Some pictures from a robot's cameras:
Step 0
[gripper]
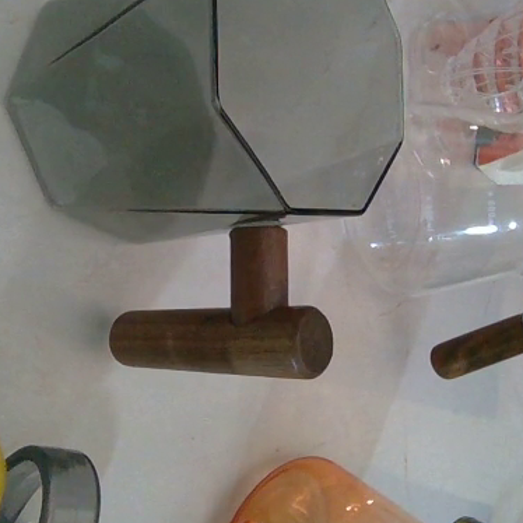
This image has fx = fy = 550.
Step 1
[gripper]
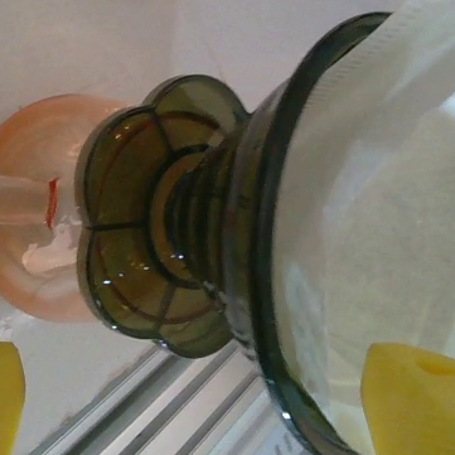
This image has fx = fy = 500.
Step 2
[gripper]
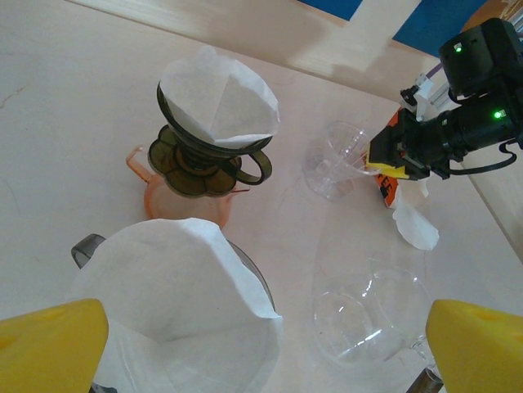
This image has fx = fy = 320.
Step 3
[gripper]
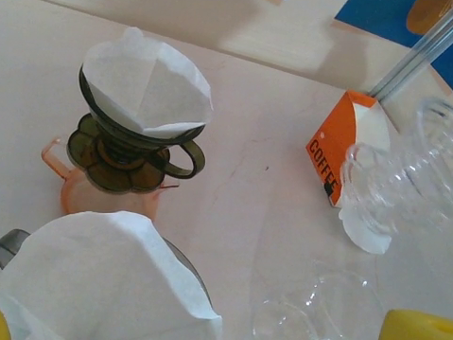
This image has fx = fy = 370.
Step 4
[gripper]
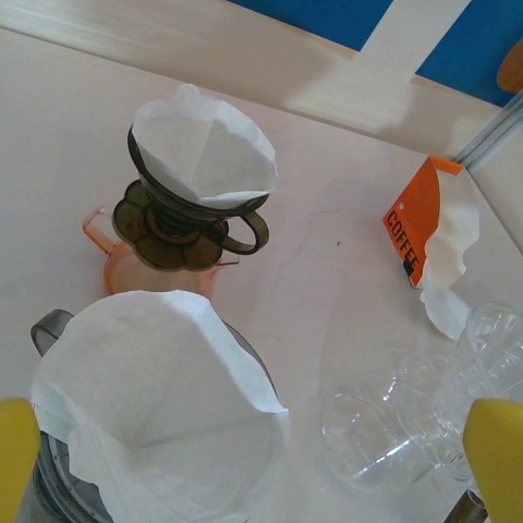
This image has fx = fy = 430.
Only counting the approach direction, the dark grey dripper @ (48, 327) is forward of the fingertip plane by 8.4 cm.
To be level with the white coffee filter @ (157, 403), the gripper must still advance 9.1 cm.
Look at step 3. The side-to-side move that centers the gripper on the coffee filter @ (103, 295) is 4.9 cm left.
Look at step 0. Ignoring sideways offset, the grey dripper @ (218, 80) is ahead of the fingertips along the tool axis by 5.3 cm.
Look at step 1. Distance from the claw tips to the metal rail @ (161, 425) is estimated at 21.0 cm.
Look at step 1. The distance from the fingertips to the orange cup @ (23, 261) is 14.7 cm.
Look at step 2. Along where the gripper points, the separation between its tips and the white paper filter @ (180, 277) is 8.0 cm.
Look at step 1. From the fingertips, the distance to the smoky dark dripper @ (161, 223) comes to 7.2 cm.
